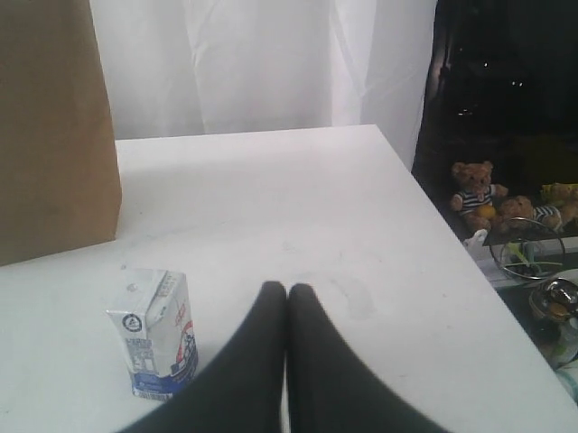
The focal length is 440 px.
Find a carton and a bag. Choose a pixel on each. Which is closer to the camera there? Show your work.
Carton: pixel (149, 315), depth ≈ 30.4 cm
Bag: pixel (59, 169), depth ≈ 45.5 cm
Compare the depths: 30.4 < 45.5
Closer: carton
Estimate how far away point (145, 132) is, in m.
0.83
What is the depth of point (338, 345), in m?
0.09
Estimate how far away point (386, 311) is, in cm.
43.3
